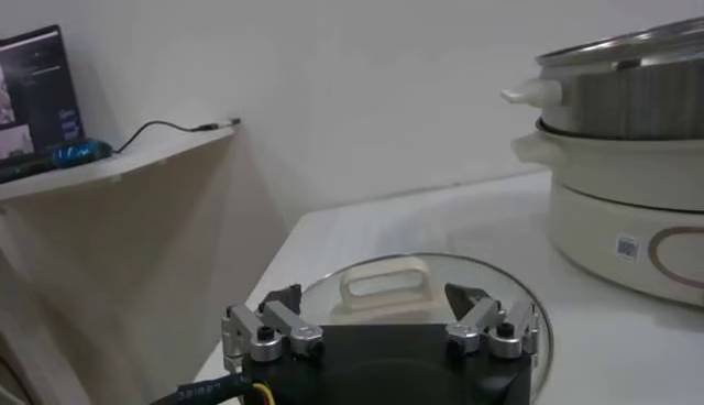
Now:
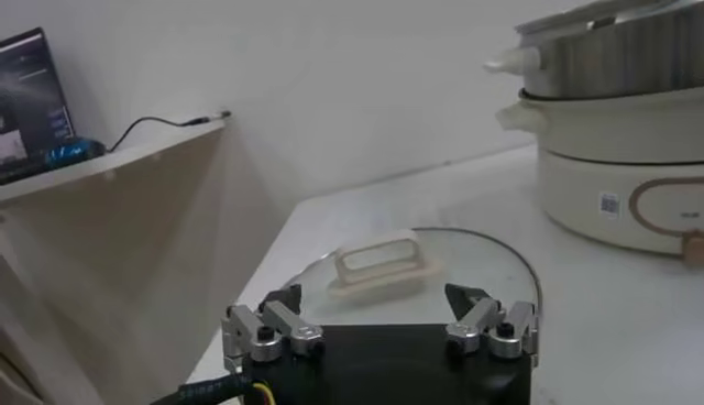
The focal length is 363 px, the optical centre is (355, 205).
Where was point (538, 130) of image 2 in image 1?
[555, 164]
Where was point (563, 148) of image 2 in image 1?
[580, 184]
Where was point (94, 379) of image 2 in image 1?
[83, 378]
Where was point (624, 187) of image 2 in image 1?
[643, 231]
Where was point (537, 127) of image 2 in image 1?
[554, 161]
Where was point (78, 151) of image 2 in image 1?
[85, 152]
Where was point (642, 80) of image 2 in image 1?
[669, 126]
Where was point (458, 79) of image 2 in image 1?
[471, 101]
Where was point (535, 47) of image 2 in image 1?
[556, 81]
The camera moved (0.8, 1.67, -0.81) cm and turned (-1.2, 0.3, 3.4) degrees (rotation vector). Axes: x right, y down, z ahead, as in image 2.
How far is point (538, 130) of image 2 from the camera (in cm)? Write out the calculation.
In image 1: (555, 164)
Lens distortion: small
Corrected for the turn = (555, 164) rotated by (1.2, -0.3, -3.4) degrees = (550, 145)
Parallax in y = 145 - 130 = 15 px
Pixels from centre = 145 - 205 = -60 px
Depth = (focal length * move down - pixels from centre * move ahead) / parallax = (363 * 1.67 - (-60) * (-0.81)) / 15 = (606.21 - 48.6) / 15 = 557.61 / 15 = 37.2 cm
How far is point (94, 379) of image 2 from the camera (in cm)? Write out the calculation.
In image 1: (83, 378)
Lens distortion: small
Corrected for the turn = (83, 378) rotated by (1.2, -0.3, -3.4) degrees = (93, 385)
Parallax in y = 385 - 379 = 6 px, too small to triangulate
Depth ≈ 102.9 cm
